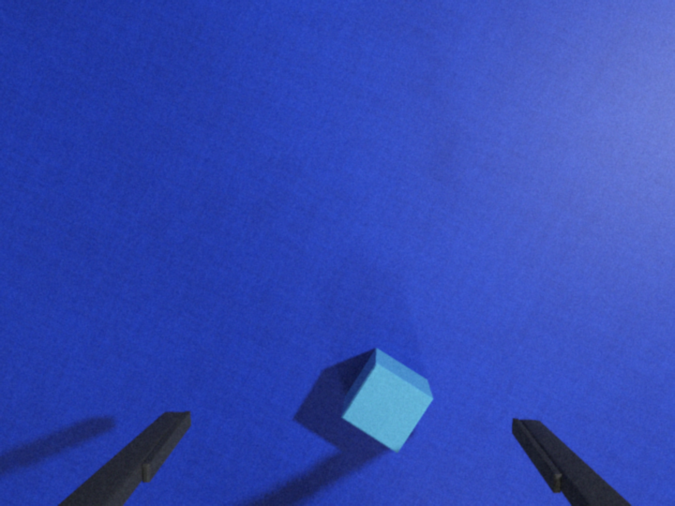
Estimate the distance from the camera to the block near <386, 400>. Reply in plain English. Its depth is about 6.5 inches.
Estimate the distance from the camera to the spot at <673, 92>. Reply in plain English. Its depth is about 6.9 inches.
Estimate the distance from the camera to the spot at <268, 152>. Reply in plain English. Its depth is about 7.3 inches.
